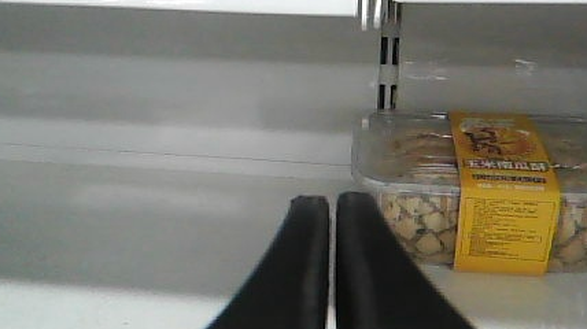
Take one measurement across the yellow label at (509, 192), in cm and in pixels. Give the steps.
Real span ≈ 7.1 cm
Edges: (462, 194), (559, 191)
Apparent span = √((559 − 462)² + (194 − 191)²) = 97 px
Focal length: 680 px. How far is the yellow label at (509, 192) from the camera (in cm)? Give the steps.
Distance = focal length × real span ÷ apparent span = 680 × 7.1 ÷ 97 = 49.8 cm
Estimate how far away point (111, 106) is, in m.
0.715
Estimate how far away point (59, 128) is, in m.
0.731
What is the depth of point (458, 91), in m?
0.664
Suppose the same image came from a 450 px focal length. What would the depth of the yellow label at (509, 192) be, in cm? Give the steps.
Distance = focal length × real span ÷ apparent span = 450 × 7.1 ÷ 97 = 32.9 cm
